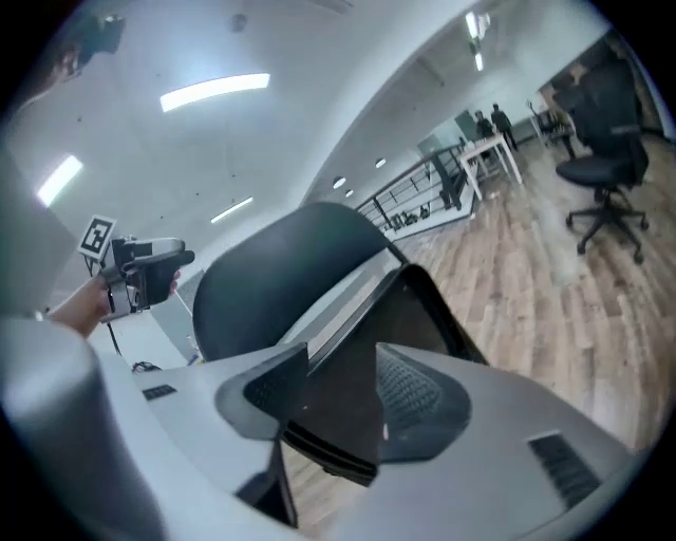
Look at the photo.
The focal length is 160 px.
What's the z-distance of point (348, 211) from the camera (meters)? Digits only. 0.340
